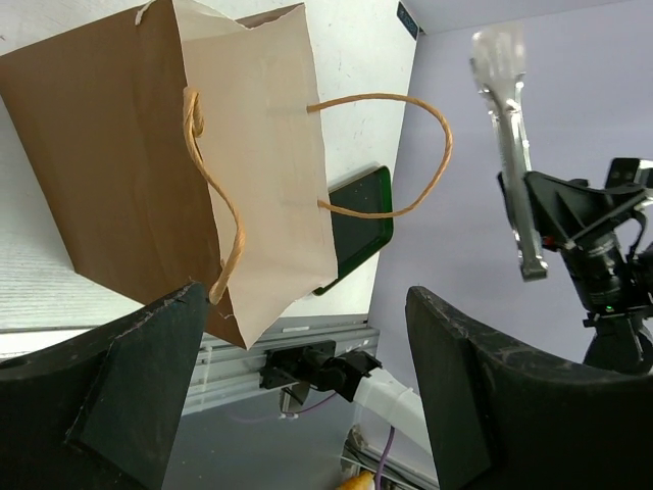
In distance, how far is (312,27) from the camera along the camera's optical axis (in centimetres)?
66.2

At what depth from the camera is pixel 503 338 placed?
94 millimetres

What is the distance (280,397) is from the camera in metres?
0.741

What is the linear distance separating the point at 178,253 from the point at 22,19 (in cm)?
29.0

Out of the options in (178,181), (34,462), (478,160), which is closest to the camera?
(34,462)

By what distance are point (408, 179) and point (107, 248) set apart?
0.761 meters

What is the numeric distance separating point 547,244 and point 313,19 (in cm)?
51.1

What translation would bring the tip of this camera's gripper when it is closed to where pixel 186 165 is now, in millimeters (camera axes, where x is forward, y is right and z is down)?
(77, -70, -64)

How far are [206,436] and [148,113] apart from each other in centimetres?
53.7

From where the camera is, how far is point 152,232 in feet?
0.929

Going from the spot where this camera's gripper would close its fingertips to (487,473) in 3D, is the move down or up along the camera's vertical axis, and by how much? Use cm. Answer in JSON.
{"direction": "down", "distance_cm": 2.8}

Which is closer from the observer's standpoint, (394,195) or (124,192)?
(124,192)

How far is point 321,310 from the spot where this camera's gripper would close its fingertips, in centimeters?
66.7

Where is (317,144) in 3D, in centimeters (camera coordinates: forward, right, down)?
(30.8, -0.1, -8.0)

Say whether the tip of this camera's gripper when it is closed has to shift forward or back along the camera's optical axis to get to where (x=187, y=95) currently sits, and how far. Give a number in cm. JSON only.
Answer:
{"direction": "forward", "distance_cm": 2.4}

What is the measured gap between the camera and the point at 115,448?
0.285ft

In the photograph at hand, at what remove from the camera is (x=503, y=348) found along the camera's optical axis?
0.086 m

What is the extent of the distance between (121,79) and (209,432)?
0.546 m

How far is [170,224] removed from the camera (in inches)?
10.30

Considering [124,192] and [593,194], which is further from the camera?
[593,194]

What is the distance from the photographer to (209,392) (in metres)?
0.608

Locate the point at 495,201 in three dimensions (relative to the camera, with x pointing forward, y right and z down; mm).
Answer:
(860, 381, -102)

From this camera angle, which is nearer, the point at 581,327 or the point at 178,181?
the point at 178,181

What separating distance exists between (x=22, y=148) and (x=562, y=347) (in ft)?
2.924

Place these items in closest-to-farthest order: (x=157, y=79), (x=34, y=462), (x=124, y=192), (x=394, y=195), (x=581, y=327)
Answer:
(x=34, y=462), (x=157, y=79), (x=124, y=192), (x=581, y=327), (x=394, y=195)

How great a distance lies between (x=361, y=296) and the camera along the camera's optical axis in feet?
3.030

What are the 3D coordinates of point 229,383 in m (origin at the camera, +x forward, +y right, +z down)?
(0.637, -0.143, 0.214)
